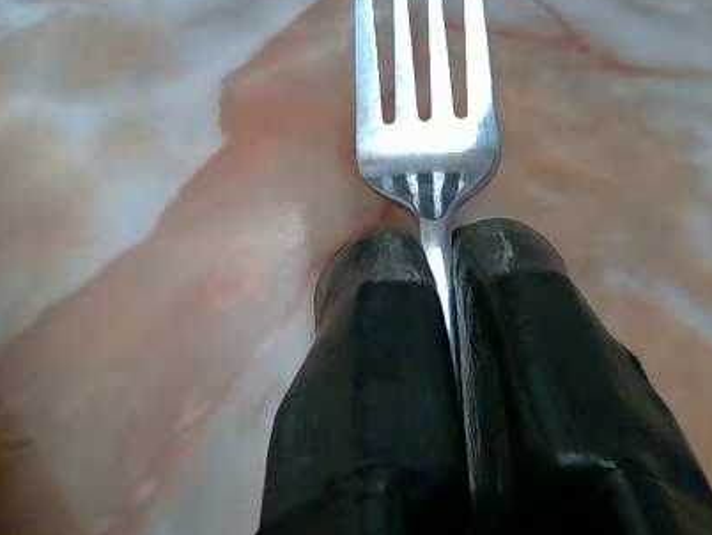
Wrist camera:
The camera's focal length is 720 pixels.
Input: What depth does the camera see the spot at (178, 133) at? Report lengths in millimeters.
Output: It's 155 mm away.
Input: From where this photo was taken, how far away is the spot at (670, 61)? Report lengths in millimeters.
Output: I'd say 184 mm.
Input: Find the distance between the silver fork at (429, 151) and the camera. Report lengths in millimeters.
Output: About 127 mm from the camera.
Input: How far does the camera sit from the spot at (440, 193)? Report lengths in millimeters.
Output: Depth: 125 mm.
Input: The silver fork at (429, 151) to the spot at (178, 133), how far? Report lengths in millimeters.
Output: It's about 59 mm.
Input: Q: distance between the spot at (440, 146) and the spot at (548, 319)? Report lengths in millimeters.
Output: Around 62 mm, point to point.
